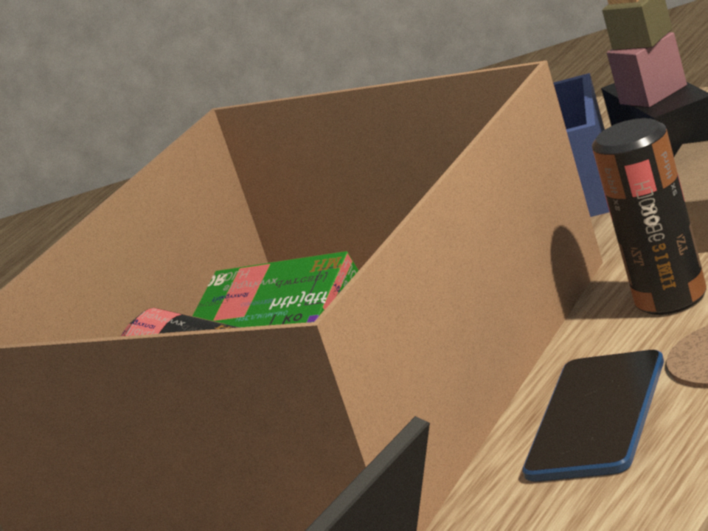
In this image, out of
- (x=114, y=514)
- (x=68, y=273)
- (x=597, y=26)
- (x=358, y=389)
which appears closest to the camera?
(x=358, y=389)

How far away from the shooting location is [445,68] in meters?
4.278

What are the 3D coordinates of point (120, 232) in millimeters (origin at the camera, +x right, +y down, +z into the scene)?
(-176, -25, 1432)

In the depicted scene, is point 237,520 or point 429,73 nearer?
point 237,520

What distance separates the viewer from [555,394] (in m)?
1.283

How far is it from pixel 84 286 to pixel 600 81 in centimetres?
269.2

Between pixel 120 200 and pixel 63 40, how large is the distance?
9.311ft

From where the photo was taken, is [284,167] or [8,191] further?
[8,191]

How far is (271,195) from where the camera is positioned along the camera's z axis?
1.572 m

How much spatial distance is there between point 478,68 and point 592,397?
3.066 meters

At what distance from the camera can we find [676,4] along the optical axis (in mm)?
4256

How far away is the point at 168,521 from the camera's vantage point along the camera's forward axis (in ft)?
4.023

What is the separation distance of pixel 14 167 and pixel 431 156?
9.627ft

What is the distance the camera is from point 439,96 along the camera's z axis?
1459 mm

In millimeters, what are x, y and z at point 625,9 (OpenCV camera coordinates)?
(217, -205, 1520)

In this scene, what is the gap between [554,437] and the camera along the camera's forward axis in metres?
1.231

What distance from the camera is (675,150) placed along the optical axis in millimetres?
1530
